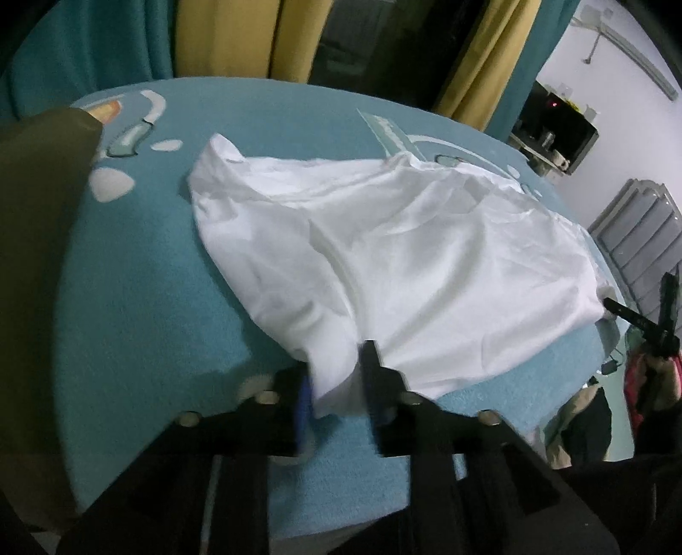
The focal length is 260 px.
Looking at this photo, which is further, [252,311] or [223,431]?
[252,311]

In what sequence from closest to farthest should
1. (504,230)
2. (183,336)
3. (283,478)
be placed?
(283,478), (183,336), (504,230)

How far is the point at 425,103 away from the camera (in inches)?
34.88

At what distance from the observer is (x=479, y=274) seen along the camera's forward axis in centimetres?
16.7

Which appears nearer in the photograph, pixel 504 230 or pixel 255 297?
pixel 255 297

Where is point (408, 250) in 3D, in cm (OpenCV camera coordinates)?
(5.0, -2.1, 17.4)

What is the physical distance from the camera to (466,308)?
6.07 inches

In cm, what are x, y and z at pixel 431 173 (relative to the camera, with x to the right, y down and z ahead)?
(10.4, -11.6, 25.3)

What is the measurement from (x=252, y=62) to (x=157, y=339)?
54.7 cm

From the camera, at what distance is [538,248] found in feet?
0.687

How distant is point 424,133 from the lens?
384 millimetres

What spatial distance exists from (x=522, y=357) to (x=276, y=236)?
19.5 cm

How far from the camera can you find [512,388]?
15.0cm

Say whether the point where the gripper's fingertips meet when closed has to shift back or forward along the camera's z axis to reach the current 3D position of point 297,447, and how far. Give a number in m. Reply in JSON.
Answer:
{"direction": "back", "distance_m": 0.065}

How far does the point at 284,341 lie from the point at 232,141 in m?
0.214

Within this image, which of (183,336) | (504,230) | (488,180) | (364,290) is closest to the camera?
(183,336)

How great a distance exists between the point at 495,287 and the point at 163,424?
22.2cm

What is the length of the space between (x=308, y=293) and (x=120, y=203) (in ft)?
0.555

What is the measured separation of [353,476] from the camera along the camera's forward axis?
101 mm

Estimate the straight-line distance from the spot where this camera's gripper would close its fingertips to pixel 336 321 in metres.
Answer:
0.019

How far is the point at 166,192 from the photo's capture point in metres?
0.163

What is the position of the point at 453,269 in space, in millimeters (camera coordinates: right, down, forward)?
(83, -8, 171)

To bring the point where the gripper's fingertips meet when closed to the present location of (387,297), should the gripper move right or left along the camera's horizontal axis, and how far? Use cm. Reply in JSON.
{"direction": "right", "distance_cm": 3.0}

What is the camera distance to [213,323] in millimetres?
126

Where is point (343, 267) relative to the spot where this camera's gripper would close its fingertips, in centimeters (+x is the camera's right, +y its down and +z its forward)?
(0.5, -4.2, 1.8)

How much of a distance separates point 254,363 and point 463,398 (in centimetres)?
12.6

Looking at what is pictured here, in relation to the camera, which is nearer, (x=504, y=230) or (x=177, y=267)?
(x=177, y=267)
